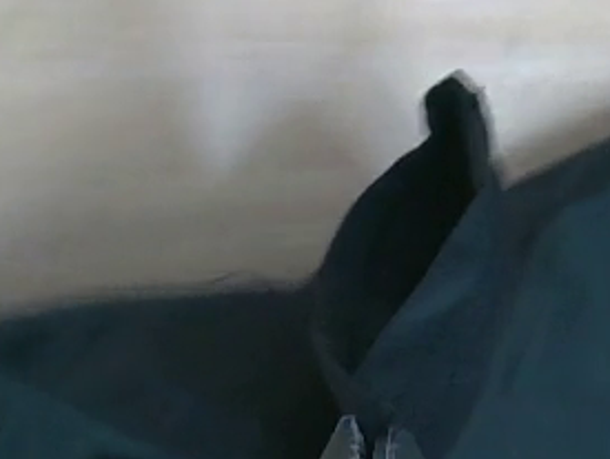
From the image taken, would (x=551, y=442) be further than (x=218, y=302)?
Yes

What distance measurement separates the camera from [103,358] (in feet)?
1.00

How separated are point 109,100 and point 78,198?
0.04m

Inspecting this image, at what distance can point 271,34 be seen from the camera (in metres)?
0.32

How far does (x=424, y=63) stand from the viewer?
0.33m

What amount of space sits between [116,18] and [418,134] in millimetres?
112

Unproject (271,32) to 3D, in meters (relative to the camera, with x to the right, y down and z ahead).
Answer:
(-0.011, -0.068, 0.315)

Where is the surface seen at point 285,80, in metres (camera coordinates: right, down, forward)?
(-0.006, -0.052, 0.318)

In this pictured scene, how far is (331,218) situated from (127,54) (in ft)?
0.29

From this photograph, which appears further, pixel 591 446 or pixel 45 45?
pixel 591 446

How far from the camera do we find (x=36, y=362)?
0.30 metres

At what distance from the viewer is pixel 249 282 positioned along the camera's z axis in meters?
0.32

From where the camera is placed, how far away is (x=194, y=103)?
31.4 centimetres

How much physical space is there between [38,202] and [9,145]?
2.1 centimetres

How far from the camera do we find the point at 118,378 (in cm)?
30.4

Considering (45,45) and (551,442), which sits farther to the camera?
(551,442)

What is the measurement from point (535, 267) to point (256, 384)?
12.0cm

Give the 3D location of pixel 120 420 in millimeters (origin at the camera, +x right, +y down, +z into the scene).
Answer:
(-63, 66, 301)

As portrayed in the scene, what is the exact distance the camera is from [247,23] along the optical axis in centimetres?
31.4

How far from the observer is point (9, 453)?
0.30m

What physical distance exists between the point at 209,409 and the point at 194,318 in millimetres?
33
